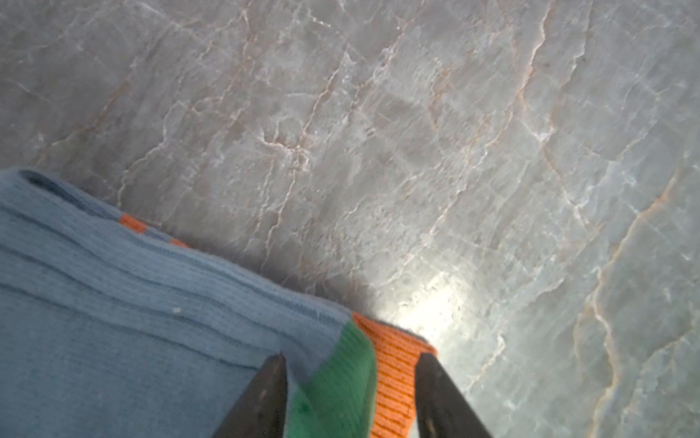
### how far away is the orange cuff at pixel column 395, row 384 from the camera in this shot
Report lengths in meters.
0.113 meters.

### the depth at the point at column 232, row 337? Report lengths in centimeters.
10.7 centimeters.

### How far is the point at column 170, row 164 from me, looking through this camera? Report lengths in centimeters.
11.3 centimeters.

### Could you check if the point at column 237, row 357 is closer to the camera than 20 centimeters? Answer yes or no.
Yes.

